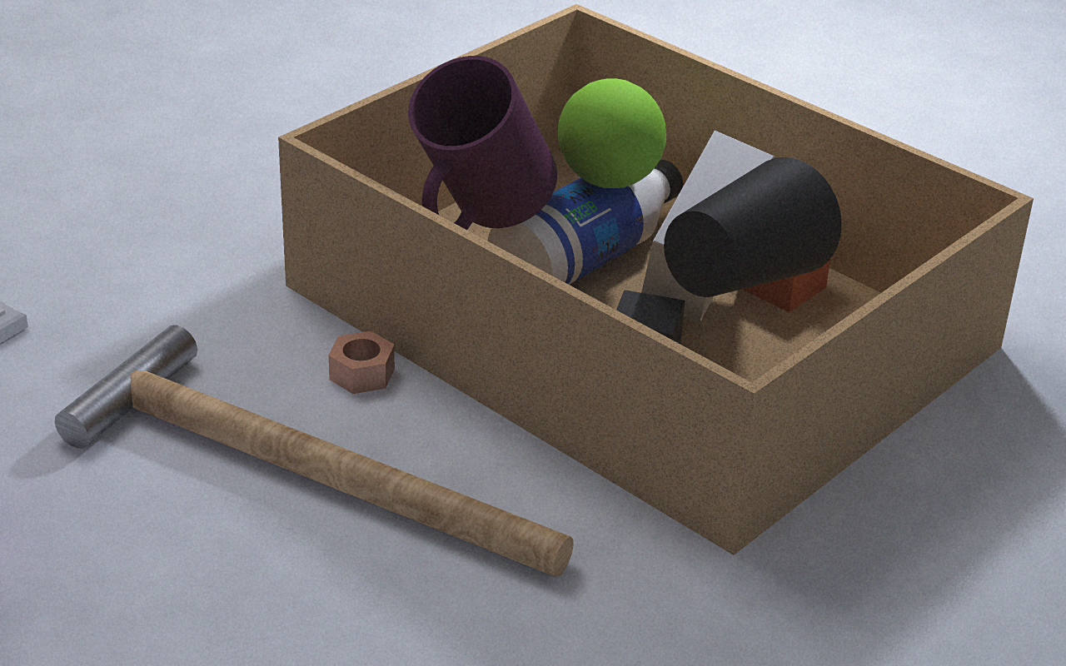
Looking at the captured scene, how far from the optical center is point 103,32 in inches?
64.70

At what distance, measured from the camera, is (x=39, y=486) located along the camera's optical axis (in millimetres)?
1145

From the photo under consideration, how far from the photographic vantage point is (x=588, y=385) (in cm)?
114.3

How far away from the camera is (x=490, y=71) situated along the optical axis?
1.245 meters

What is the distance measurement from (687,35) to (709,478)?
0.675m

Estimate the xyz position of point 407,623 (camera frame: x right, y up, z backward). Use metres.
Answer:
(-0.070, -0.163, -1.059)

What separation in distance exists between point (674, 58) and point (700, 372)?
391mm

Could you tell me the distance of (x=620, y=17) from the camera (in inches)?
66.99

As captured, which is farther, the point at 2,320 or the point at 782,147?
the point at 782,147

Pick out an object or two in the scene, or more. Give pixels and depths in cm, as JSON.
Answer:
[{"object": "bottle", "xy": [590, 224], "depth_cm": 130.8}, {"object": "nut", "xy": [361, 362], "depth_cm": 122.5}]

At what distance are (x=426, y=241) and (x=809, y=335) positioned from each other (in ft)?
0.931

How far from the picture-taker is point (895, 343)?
116.1 cm

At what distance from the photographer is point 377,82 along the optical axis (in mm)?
1585

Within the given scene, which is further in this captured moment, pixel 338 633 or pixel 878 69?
pixel 878 69

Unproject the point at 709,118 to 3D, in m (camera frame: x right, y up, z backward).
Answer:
(0.130, 0.158, -1.389)

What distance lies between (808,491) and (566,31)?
0.456 meters

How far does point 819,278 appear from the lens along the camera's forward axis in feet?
4.370

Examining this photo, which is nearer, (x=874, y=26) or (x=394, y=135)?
(x=394, y=135)
